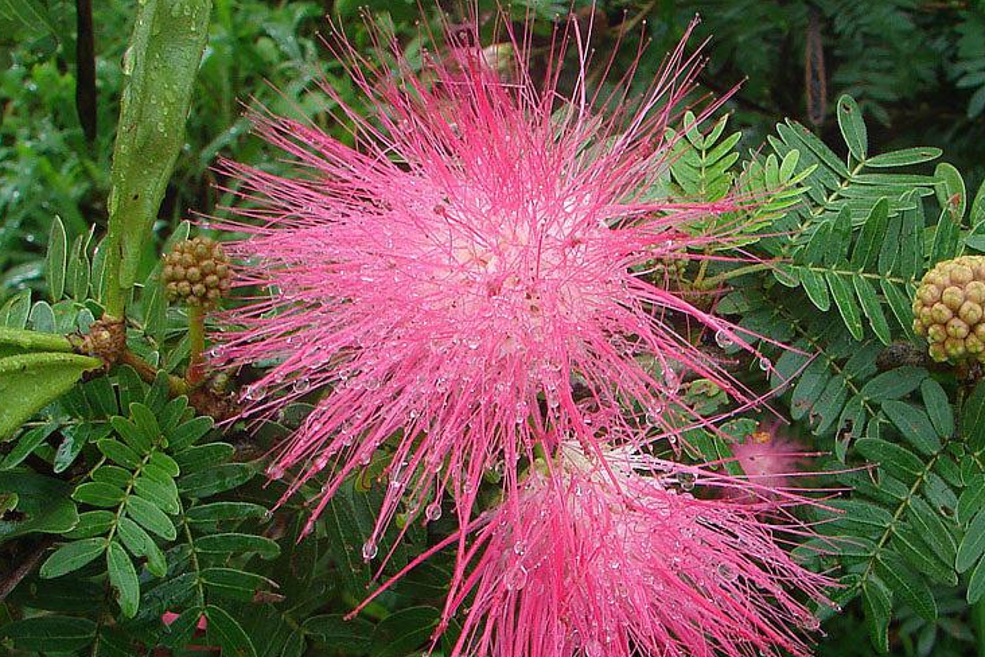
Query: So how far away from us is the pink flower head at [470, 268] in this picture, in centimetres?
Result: Approximately 21.5 centimetres.
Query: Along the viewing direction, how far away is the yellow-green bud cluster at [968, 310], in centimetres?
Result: Approximately 21.2 centimetres.
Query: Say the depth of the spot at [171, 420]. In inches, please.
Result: Approximately 8.6 inches.
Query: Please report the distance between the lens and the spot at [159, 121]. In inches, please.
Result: Approximately 8.3 inches.
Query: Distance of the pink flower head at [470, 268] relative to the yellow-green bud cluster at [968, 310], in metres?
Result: Approximately 0.061 metres.
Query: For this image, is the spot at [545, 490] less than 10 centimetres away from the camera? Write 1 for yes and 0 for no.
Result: 0
